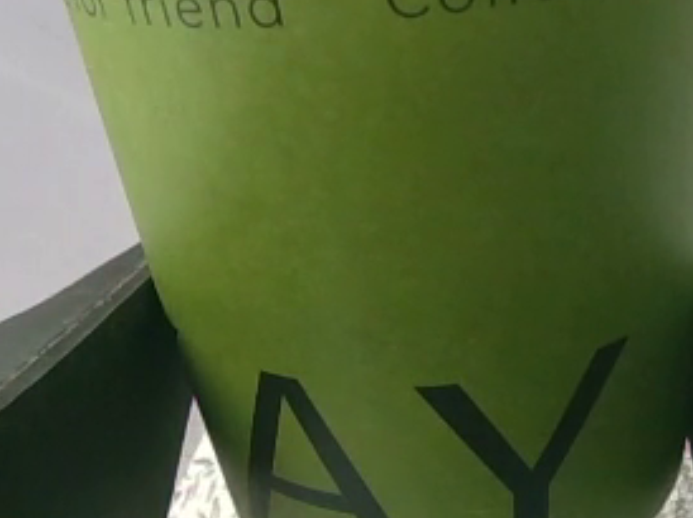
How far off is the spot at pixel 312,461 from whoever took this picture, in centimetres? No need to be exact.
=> Roughly 12 cm.
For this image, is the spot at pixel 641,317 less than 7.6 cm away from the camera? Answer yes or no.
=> No.
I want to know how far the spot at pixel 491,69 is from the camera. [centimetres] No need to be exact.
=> Roughly 8 cm.
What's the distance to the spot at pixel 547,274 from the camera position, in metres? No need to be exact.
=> Roughly 0.10 m.
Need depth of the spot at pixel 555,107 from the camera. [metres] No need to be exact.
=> Roughly 0.09 m.
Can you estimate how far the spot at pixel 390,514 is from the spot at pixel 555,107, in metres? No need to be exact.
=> Roughly 0.05 m.
